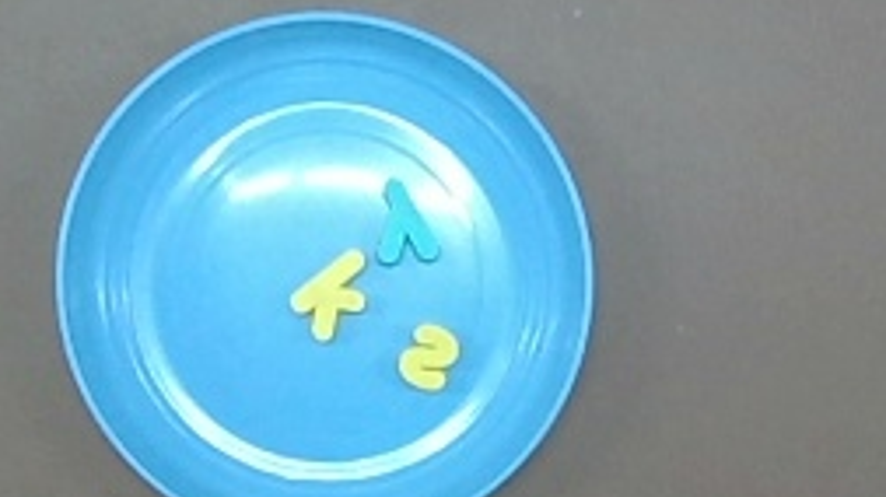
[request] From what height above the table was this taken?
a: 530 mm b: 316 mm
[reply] a: 530 mm
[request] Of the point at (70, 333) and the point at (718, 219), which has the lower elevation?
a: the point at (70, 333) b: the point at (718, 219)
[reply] b: the point at (718, 219)
